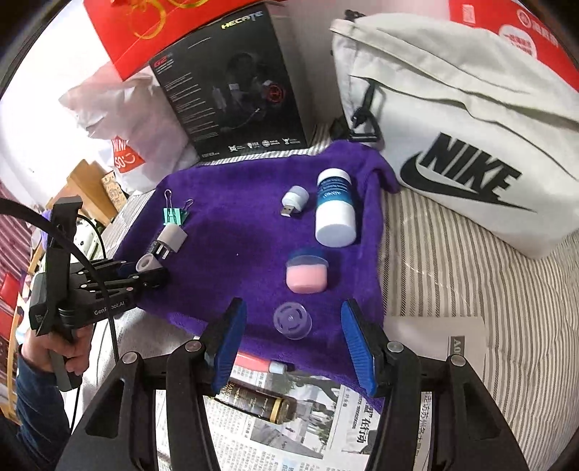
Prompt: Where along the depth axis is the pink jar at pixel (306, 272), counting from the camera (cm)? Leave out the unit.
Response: 17.7

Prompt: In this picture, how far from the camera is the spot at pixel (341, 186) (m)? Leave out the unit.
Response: 0.201

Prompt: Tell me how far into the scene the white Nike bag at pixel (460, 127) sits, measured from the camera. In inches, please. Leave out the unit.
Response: 4.9

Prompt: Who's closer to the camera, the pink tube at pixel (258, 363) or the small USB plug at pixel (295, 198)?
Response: pink tube

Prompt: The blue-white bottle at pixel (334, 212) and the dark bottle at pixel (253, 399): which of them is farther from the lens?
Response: blue-white bottle

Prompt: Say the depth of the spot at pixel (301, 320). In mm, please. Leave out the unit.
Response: 157

